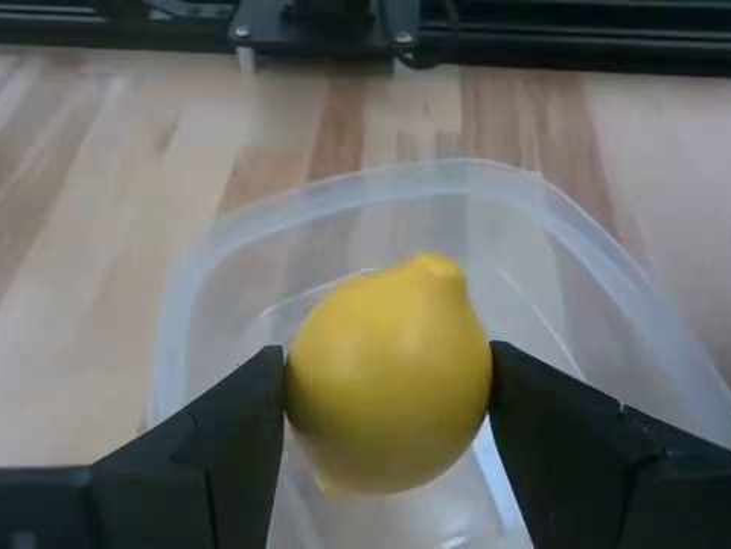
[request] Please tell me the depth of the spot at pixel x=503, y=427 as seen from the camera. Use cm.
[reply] 9.5 centimetres
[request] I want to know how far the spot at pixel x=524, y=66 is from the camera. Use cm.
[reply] 34.3 centimetres
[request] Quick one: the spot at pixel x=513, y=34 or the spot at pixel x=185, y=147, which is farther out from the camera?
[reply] the spot at pixel x=513, y=34
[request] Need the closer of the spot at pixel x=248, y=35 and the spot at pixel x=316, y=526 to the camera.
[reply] the spot at pixel x=316, y=526
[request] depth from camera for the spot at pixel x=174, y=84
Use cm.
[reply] 32.6 centimetres
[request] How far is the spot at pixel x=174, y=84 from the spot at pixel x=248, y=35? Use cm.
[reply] 6.0 centimetres
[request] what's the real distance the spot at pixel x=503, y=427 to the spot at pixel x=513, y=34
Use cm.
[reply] 32.1 centimetres
